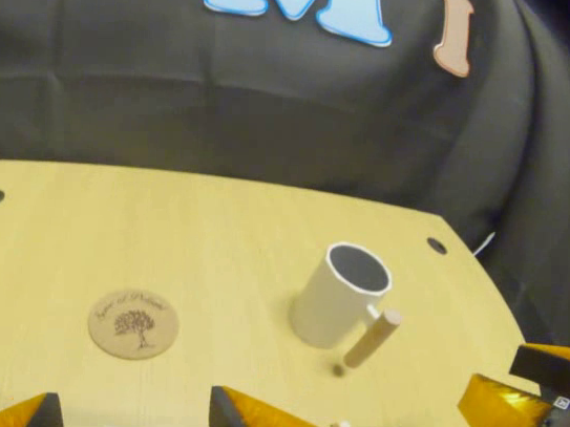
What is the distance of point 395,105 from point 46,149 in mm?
864

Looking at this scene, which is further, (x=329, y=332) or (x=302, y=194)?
(x=302, y=194)

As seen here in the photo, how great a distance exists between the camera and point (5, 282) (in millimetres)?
277

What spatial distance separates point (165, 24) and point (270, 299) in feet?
2.069

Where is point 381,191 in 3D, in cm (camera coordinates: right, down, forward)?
(27.8, -7.1, 91.8)

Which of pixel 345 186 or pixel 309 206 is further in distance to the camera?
pixel 345 186

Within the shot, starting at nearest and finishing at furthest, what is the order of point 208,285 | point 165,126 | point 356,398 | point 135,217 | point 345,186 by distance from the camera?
point 356,398 < point 208,285 < point 135,217 < point 165,126 < point 345,186

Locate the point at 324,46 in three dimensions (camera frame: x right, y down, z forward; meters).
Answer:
(0.134, -0.414, 0.677)

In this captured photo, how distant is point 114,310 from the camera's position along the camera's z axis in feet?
0.986

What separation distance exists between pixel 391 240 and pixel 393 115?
35.5 cm

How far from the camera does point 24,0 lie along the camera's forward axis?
17.14 inches

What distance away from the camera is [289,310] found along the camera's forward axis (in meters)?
0.400

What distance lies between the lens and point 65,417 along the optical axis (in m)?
0.176

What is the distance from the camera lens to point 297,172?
2.716 ft

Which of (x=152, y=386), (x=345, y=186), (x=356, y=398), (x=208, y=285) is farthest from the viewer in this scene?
(x=345, y=186)

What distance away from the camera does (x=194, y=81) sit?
0.659 m

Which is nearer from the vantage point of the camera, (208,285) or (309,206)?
(208,285)

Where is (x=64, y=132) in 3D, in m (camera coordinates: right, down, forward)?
(-0.475, -0.227, 0.622)

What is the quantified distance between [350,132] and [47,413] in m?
0.824

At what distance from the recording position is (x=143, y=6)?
0.545m

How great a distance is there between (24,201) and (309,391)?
52.3 cm

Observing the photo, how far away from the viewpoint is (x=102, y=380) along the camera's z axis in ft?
0.736

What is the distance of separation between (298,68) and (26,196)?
63.3 centimetres
